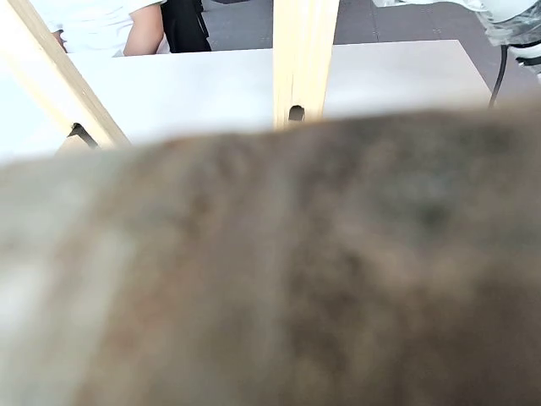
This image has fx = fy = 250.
[request] Which is farther from the spot the photo was taken from, the spot at (161, 60) or the spot at (439, 360)?
[reply] spot at (161, 60)
[request] Distance of the spot at (114, 332) relative to the spot at (439, 360)? Measure in centimetres. Digits only.
[reply] 10.9
[request] In the actual world, the spot at (521, 335) is how far from the spot at (166, 338)? Measure in centimetres. Digits only.
[reply] 11.5
[request] the depth at the spot at (521, 335)? Measure in centimetres. Digits only.
[reply] 7.9
[request] Find the depth of the spot at (114, 332). Measure in centimetres. Digits only.
[reply] 9.2
[request] is the spot at (349, 365) closer than 19cm to the camera
[reply] yes
[request] Report the point-to-point distance between the spot at (435, 331) and the spot at (161, 60). Measure in centimetres. Digits only.
[reply] 64.5
